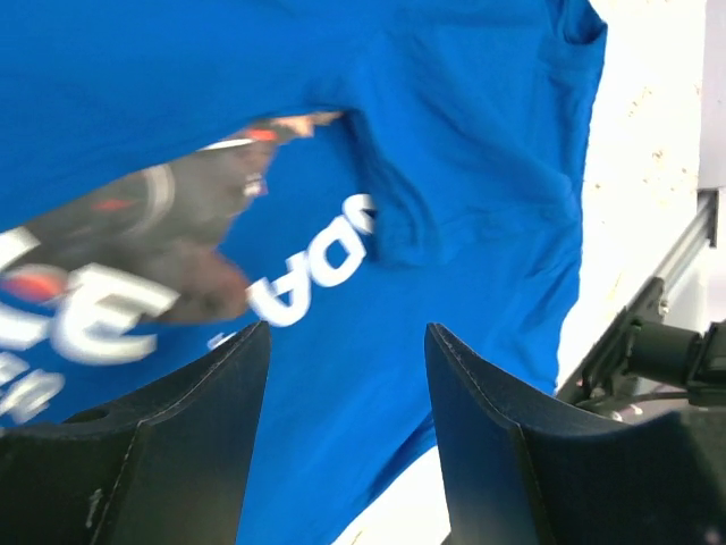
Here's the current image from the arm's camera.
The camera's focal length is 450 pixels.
Question: Between point (404, 148) and point (174, 68), which is at greater depth?
Answer: point (404, 148)

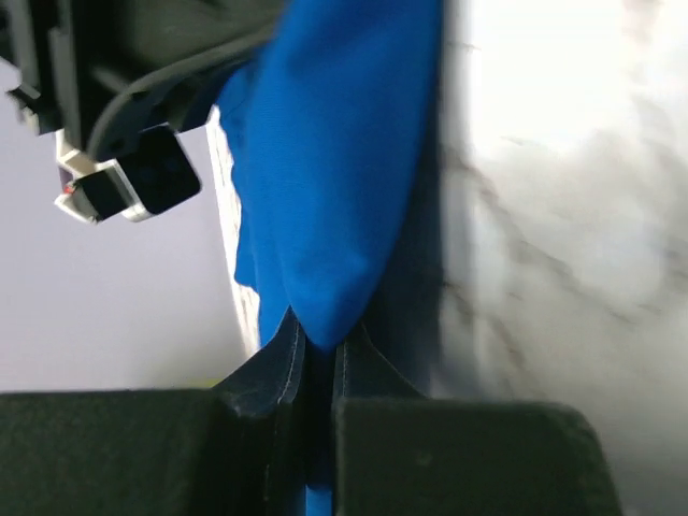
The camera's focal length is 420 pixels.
Question: Between point (375, 212) and point (70, 165), which is at greater depth?
Answer: point (70, 165)

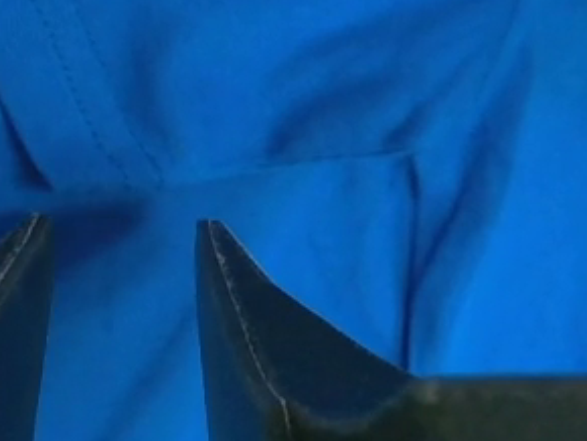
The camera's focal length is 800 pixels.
Question: Between point (75, 314) and point (444, 286), which is at greater depth?
Answer: point (444, 286)

